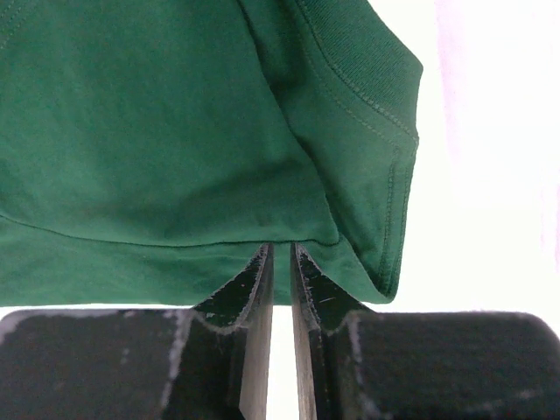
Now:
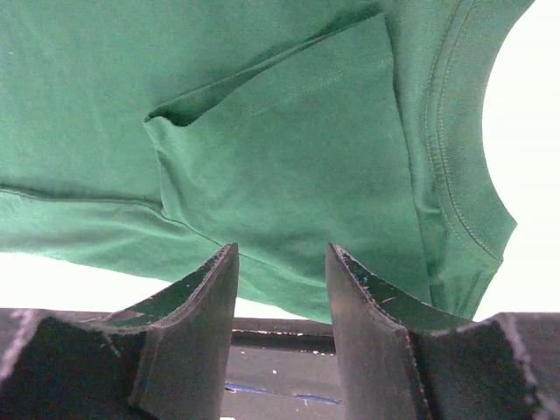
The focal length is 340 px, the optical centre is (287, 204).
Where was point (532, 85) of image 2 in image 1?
[446, 221]
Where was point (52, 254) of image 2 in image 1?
out of view
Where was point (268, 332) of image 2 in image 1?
out of view
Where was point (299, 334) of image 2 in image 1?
out of view
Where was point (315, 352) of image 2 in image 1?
out of view
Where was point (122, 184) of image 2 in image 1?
hidden
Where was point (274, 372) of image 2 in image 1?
out of view
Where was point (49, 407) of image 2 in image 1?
on the gripper
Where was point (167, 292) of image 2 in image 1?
on the gripper
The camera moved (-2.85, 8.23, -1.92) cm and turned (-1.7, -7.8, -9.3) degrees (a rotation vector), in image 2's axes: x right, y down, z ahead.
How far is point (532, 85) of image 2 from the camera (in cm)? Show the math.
In image 1: (446, 221)
Lens distortion: small
Without the rotation = (446, 221) rotated by (1.7, 7.8, 9.3) degrees = (501, 243)
Parallax in y = 243 - 85 = 158 px
Pixels from centre = 243 - 204 = 39 px
Depth = (focal length * move down - pixels from centre * move ahead) / parallax = (340 * 8.23 - 39 * (-1.92)) / 158 = (2798.2 - (-74.88)) / 158 = 2873.08 / 158 = 18.2 cm
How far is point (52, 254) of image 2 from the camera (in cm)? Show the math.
In image 1: out of view, so can't triangulate
Depth by eye ~ 40.6 cm
